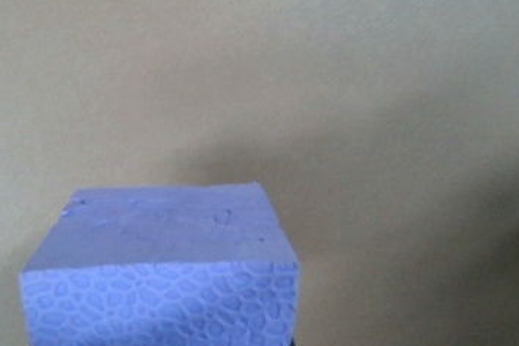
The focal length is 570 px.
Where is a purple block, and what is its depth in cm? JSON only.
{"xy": [159, 291], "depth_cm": 11.9}
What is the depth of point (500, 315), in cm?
27.7
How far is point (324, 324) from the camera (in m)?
0.27
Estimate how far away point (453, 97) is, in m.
0.27
